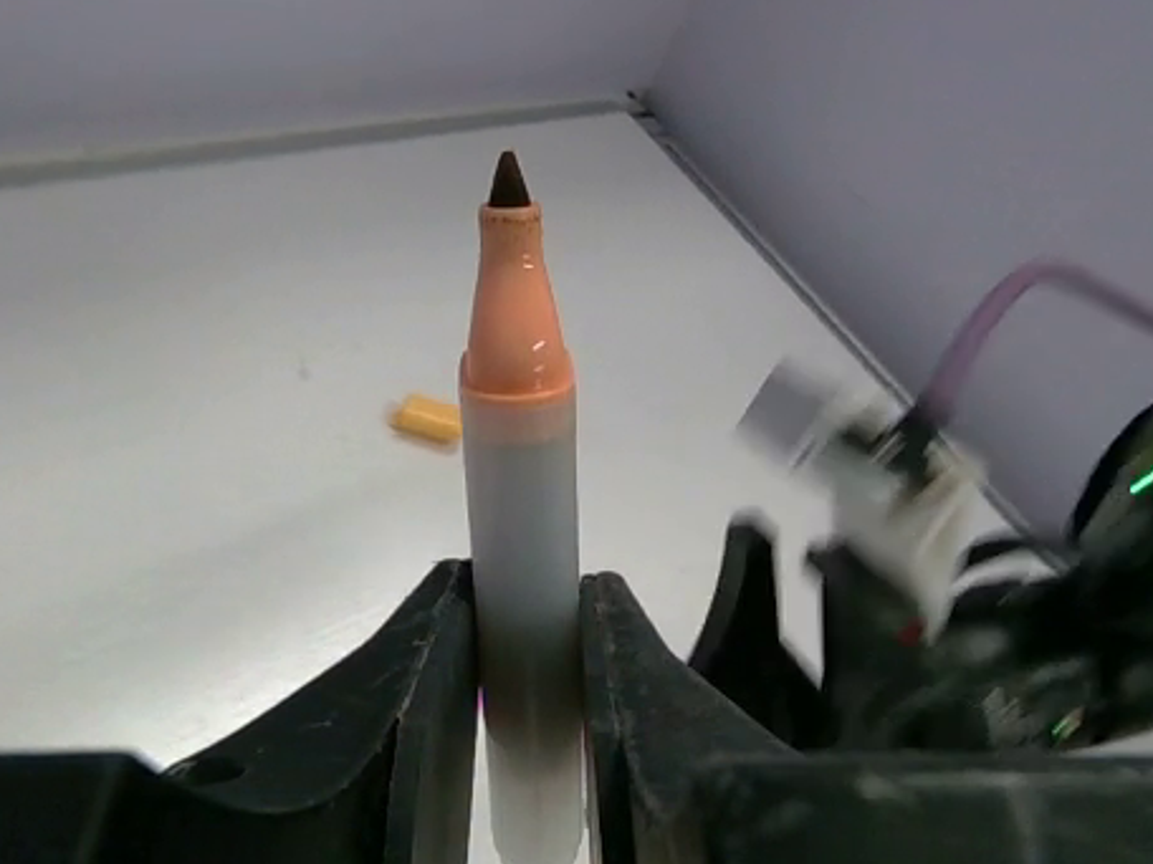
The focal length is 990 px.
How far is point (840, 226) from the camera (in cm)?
90.1
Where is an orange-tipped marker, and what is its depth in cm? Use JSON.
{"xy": [517, 377], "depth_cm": 12.1}
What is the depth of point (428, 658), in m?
0.105
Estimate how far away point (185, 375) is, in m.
0.576
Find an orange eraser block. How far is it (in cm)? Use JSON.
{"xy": [420, 415], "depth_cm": 60.7}
